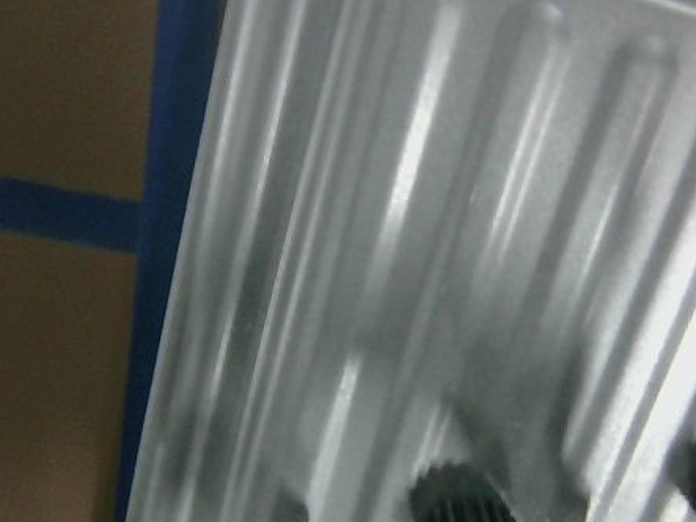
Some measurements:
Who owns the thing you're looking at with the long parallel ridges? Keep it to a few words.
I can't tell from the photo.
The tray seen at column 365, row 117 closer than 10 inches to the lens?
Yes
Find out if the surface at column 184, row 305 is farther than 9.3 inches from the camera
No
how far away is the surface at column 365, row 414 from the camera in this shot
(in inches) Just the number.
5.7
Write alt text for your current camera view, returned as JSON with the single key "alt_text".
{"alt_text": "Close-up of a silvery ribbed metal tray beside a brown surface marked with blue strips, with dark gripper tips at the bottom edge."}
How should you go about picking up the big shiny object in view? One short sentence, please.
Grip it firmly by its edge and keep it level, as the smooth surface could slip.
